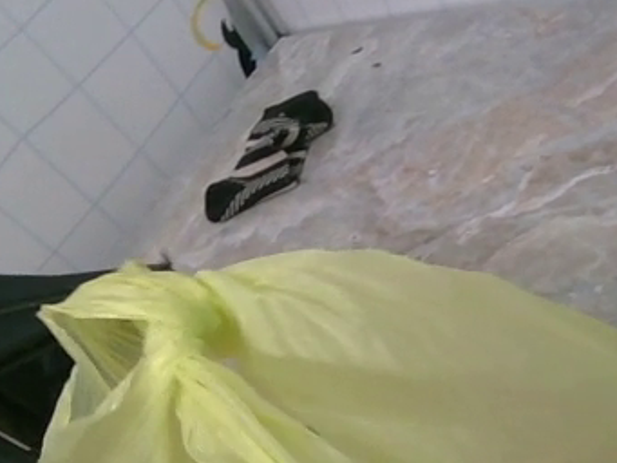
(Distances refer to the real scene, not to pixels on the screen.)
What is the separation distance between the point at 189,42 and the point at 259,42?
3.99 inches

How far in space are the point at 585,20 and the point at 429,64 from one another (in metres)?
0.146

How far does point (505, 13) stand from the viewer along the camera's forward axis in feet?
2.211

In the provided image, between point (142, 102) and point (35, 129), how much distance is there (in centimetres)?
13.2

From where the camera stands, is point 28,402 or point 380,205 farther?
point 380,205

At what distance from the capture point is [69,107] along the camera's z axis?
79.2 cm

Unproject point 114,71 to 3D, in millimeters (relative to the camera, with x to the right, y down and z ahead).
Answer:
(-216, -177, 825)

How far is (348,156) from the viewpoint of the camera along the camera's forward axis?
654mm

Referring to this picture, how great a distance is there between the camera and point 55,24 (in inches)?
30.55

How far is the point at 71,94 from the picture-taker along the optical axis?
2.602ft

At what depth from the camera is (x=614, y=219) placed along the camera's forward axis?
0.444 m

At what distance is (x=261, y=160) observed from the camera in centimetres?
68.5

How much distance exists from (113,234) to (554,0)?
1.742ft

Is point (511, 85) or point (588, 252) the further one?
point (511, 85)

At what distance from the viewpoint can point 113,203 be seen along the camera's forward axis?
83.6cm

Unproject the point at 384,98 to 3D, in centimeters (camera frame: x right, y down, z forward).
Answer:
(7.3, -12.5, 68.6)

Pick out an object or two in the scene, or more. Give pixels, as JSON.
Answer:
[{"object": "knot", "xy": [189, 310]}]

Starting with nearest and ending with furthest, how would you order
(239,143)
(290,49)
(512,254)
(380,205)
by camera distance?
(512,254) < (380,205) < (239,143) < (290,49)
